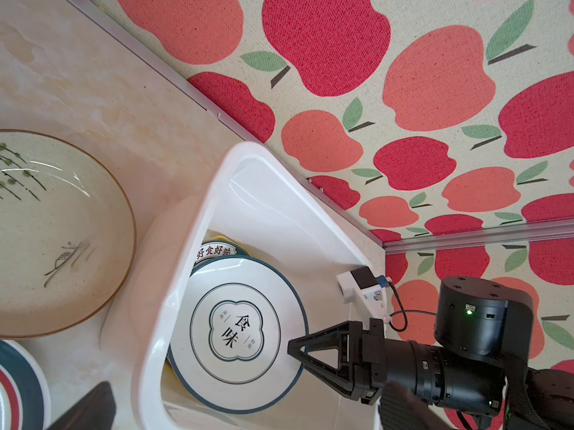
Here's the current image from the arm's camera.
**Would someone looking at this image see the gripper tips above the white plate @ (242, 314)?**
No.

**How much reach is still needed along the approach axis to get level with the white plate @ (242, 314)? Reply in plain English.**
Still 19.3 cm.

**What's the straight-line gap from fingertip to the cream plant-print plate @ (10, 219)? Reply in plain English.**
28.6 cm.

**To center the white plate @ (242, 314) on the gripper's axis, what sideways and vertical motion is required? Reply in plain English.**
Go 0.8 cm to the left and 13.8 cm down.

